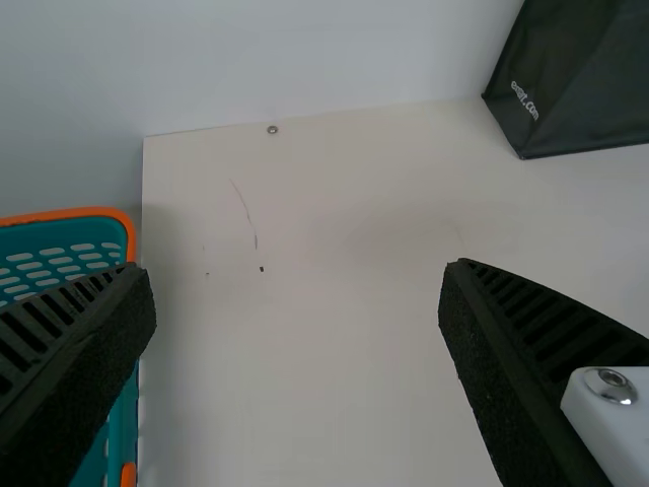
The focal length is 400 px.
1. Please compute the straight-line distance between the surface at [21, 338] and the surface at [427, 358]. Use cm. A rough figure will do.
36
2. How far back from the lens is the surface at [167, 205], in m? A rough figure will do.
0.46
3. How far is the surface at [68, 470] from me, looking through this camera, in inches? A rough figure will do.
3
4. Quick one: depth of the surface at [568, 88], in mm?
431
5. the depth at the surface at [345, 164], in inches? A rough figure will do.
20
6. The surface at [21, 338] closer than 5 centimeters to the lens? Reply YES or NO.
NO
